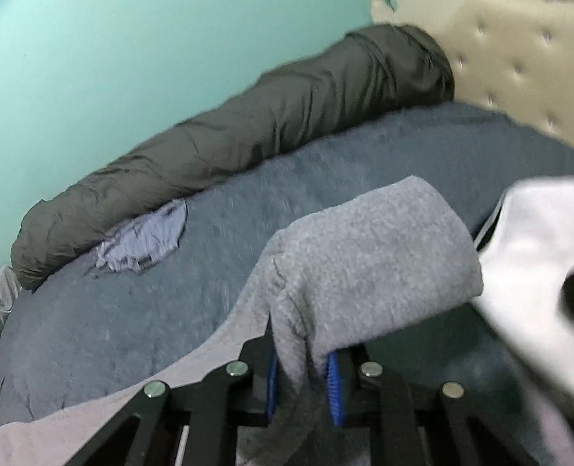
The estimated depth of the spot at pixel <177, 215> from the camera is 0.649 metres.
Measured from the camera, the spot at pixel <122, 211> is 0.694 metres away.
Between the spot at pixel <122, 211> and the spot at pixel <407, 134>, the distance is 0.803 metres.
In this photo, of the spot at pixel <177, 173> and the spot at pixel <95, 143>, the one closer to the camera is the spot at pixel <177, 173>.
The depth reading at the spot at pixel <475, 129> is 0.459 metres.
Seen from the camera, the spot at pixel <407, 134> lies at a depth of 0.559 metres.
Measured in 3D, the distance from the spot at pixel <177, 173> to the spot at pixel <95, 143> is 0.519 metres.
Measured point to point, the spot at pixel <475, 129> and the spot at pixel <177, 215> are 0.746 metres apart.
